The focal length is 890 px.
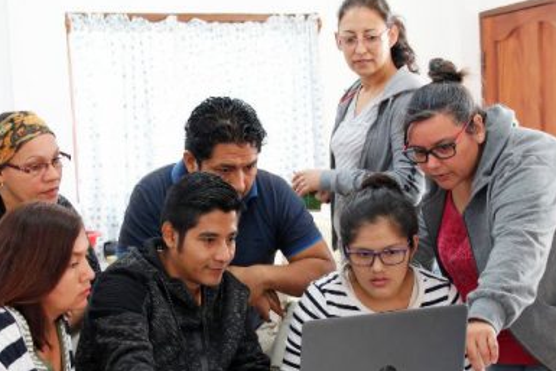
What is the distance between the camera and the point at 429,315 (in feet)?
4.87

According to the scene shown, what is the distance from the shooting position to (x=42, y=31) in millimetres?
4786

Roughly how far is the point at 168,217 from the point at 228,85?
132 inches

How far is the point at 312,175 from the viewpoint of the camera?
2.51 meters

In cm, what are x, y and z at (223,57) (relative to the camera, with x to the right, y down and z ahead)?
(-32, -74, 519)

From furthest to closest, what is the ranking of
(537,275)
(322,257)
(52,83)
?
(52,83)
(322,257)
(537,275)

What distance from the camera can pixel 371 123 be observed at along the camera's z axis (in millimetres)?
2558

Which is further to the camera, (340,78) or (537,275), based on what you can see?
(340,78)

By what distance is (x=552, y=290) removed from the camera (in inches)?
76.3

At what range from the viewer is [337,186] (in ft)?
7.89

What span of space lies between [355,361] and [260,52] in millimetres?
4004

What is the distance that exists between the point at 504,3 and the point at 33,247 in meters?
4.48

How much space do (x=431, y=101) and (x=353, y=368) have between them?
2.30 feet

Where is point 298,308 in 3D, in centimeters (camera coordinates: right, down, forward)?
(5, 28, 199)

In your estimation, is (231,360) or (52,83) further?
(52,83)

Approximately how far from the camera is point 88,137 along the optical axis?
4894 mm

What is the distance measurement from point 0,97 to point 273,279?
2.99 meters

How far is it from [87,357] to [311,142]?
3.61m

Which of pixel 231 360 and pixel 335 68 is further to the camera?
pixel 335 68

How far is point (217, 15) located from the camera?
203 inches

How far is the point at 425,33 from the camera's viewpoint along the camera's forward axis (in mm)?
5712

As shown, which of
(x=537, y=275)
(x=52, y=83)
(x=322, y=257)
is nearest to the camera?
(x=537, y=275)

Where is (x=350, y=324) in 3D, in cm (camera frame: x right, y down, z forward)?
(11, 22, 140)
